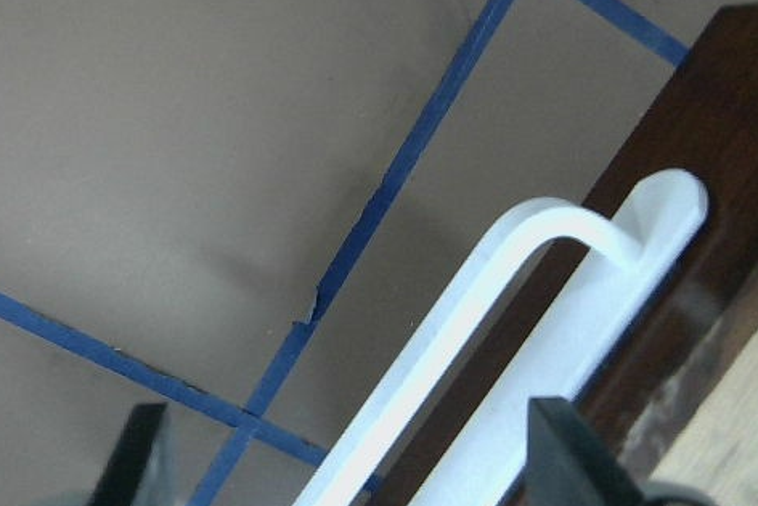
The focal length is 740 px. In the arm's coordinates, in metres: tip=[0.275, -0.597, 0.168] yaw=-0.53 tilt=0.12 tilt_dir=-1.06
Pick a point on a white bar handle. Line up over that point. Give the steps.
White bar handle: pixel (635, 246)
Spot straight below the gripper: (279, 231)
Error right in the image ≈ 0.073 m
Error up in the image ≈ 0.034 m, after correcting for the viewing angle (in raw pixels, the point is below the landing spot)
Image right, in the arm's axes = (cos(yaw), sin(yaw)) = (cos(-0.53), sin(-0.53)) = (0.863, -0.506)
Image up, in the arm's axes = (-sin(yaw), cos(yaw)) = (0.506, 0.863)
Move = error right × image right + error up × image up = 0.073 × (0.863, -0.506) + 0.034 × (0.506, 0.863) = (0.080, -0.008) m
Goal = tip + move = (0.275, -0.597) + (0.080, -0.008) = (0.355, -0.605) m
Distance to move = √(0.080² + (-0.008)²) = 0.080 m
Lined up to begin with (within 0.02 m)? 0.080 ≥ 0.02, so no
